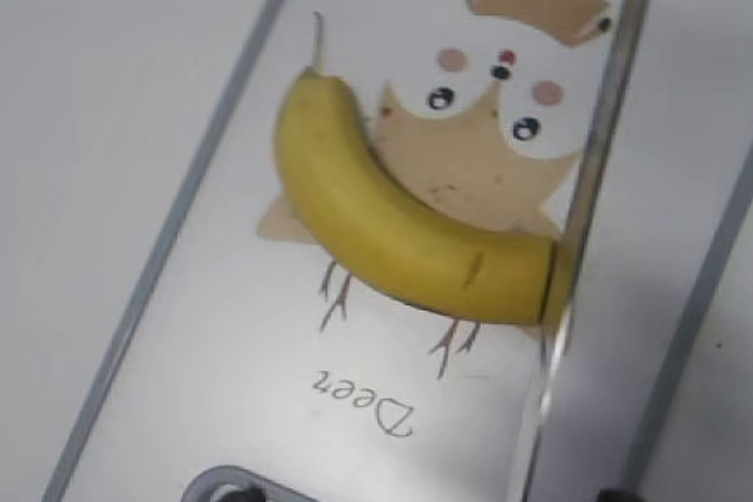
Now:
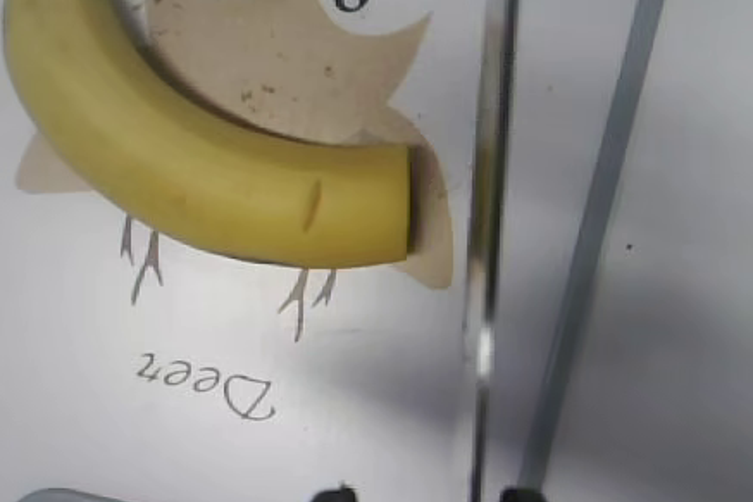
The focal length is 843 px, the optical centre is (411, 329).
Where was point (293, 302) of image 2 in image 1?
[441, 348]
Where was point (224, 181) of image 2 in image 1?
[412, 244]
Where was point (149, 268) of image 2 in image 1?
[337, 306]
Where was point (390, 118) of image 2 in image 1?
[539, 219]
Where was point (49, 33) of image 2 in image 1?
[310, 127]
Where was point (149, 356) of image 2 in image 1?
[324, 373]
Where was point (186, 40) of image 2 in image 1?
[399, 146]
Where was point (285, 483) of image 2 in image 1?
[409, 493]
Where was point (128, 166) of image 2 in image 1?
[345, 224]
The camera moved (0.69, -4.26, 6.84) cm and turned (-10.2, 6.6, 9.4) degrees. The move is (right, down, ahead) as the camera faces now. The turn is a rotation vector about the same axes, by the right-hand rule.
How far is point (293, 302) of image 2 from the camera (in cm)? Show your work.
Match in image 1: (441, 348)
Lens distortion: small
Without the rotation = (441, 348) rotated by (10.2, -6.6, -9.4) degrees = (334, 200)
Disparity in y = 200 - 302 = -102 px
Pixels from centre = 200 - 329 = -129 px
Depth = (focal length * move down - pixels from centre * move ahead) / disparity = (843 * (-4.26) - (-129) * 6.84) / (-102) = (-3591.18 - (-882.36)) / (-102) = -2708.82 / (-102) = 26.6 cm
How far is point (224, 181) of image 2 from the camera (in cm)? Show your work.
Match in image 1: (412, 244)
Lens distortion: small
Without the rotation = (412, 244) rotated by (10.2, -6.6, -9.4) degrees = (286, 96)
Disparity in y = 96 - 181 = -85 px
Pixels from centre = 96 - 329 = -233 px
Depth = (focal length * move down - pixels from centre * move ahead) / disparity = (843 * (-4.26) - (-233) * 6.84) / (-85) = (-3591.18 - (-1593.72)) / (-85) = -1997.46 / (-85) = 23.5 cm
